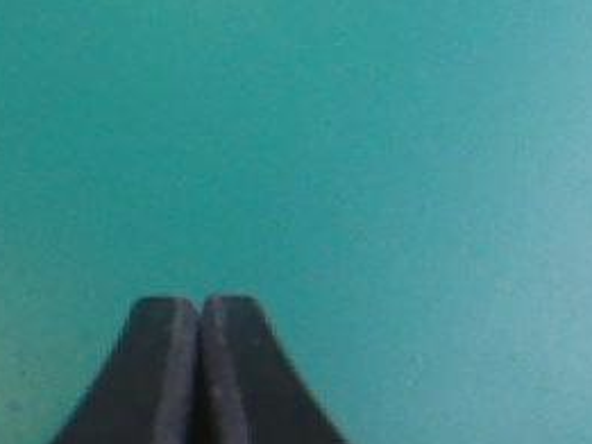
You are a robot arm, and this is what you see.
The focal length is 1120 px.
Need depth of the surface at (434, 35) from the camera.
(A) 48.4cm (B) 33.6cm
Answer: B
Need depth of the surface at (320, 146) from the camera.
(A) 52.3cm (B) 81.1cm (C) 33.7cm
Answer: C
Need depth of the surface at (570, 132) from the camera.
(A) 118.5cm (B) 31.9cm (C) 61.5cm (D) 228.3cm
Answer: B
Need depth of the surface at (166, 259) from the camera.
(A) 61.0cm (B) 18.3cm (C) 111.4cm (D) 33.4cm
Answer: D
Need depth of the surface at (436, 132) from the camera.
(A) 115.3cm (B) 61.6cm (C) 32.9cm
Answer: C
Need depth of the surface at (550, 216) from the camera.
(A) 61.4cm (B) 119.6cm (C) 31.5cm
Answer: C
